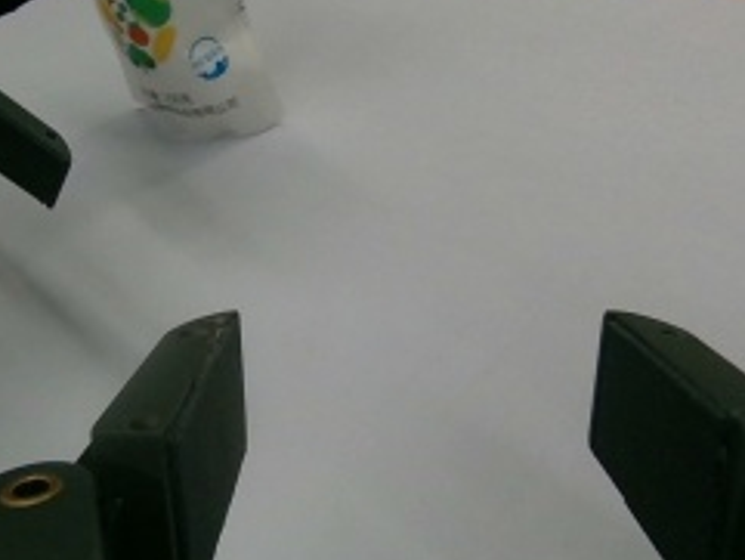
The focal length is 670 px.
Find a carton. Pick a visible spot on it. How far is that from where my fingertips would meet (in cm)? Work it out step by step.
Where the fingertips would meet: pixel (419, 363), depth ≈ 11.2 cm
Carton: pixel (183, 38), depth ≈ 29.0 cm
Forward = object depth - fingertip depth = 29.0 - 11.2 = 17.8 cm
Right of the fingertips ≈ -8.8 cm
Down from the fingertips ≈ -13.0 cm
Straight-line distance = sqrt(forward^2 + right^2 + down^2) = sqrt(17.8^2 + (-8.8)^2 + (-13.0)^2) = 23.7 cm
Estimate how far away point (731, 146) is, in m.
0.26
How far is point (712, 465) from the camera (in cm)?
7.4
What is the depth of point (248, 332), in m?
0.25
